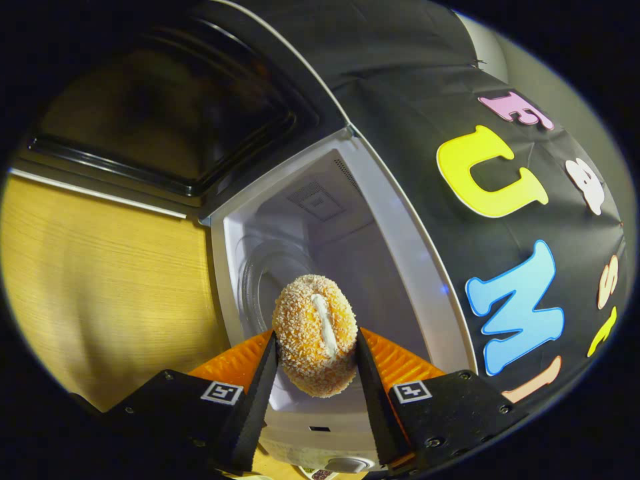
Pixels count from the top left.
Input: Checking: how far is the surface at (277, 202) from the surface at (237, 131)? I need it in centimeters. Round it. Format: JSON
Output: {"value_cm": 13}
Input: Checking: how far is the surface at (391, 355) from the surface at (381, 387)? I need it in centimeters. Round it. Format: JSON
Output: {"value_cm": 3}
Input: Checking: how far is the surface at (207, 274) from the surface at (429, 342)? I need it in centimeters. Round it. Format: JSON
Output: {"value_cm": 26}
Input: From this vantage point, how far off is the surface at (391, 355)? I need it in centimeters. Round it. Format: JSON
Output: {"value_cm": 9}
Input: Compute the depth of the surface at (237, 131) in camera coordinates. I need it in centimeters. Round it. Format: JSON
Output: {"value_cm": 17}
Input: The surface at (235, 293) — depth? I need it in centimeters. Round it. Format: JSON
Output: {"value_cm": 22}
